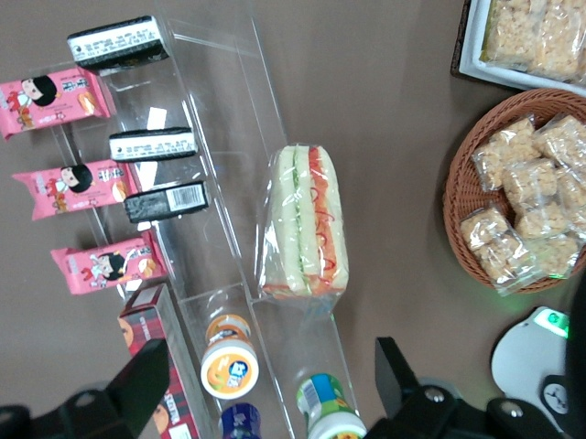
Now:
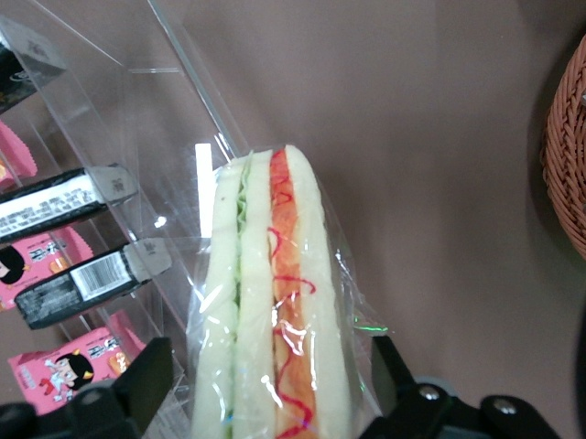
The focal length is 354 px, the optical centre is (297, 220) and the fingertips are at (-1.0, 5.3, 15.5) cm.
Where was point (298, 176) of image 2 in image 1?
[326, 165]
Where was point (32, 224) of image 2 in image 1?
[149, 155]
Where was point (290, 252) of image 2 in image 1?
[322, 201]
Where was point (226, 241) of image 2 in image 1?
[289, 189]
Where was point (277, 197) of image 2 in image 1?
[315, 172]
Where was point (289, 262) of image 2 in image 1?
[322, 205]
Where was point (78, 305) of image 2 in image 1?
[166, 212]
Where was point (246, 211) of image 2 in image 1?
[299, 177]
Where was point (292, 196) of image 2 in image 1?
[323, 174]
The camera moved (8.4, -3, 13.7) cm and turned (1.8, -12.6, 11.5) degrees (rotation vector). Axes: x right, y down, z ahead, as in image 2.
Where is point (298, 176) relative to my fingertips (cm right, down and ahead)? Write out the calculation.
Match in image 1: (326, 165)
Lens distortion: small
With the camera's turn undone = (326, 165) rotated by (-1.8, 12.6, -11.5) degrees = (395, 162)
Shift in x = 395 - 298 = 97 px
Pixels from centre = 395 - 297 = 98 px
Depth = (focal length * move right - pixels from centre * move ahead) / shift = (354 * 8.4 - 98 * 13.7) / 97 = (2973.6 - 1342.6) / 97 = 1631 / 97 = 16.8 cm
Right of the camera = (x - centre x) * depth / focal length = (298 - 297) * 16.8 / 354 = 0.0 cm
Down from the camera = (y - centre y) * depth / focal length = (176 - 220) * 16.8 / 354 = -2.1 cm
Offset = (right, down, depth) - fingertips = (0.0, -2.1, 16.8) - (-1.0, 5.3, 15.5) = (1.0, -7.4, 1.3) cm
Between the fingers? no
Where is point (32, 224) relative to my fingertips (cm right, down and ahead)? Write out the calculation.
Match in image 1: (149, 155)
Lens distortion: small
With the camera's turn undone = (149, 155) rotated by (-1.8, 12.6, -11.5) degrees = (226, 191)
Shift in x = 226 - 32 = 194 px
Pixels from centre = 226 - 297 = -71 px
Depth = (focal length * move right - pixels from centre * move ahead) / shift = (354 * 8.4 - (-71) * 13.7) / 194 = (2973.6 - (-972.7)) / 194 = 3946.3 / 194 = 20.3 cm
Right of the camera ~ -15.4 cm
Down from the camera ~ 0.3 cm
Offset = (right, down, depth) - fingertips = (-15.4, 0.3, 20.3) - (-1.0, 5.3, 15.5) = (-14.4, -5.0, 4.8) cm
Between the fingers? no
